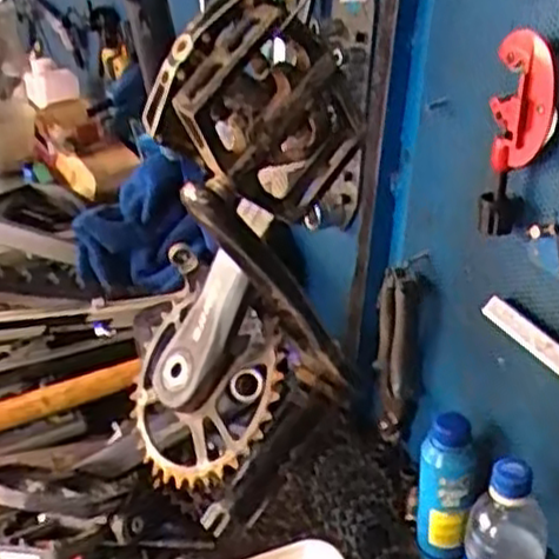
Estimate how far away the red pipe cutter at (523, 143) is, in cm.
61.9
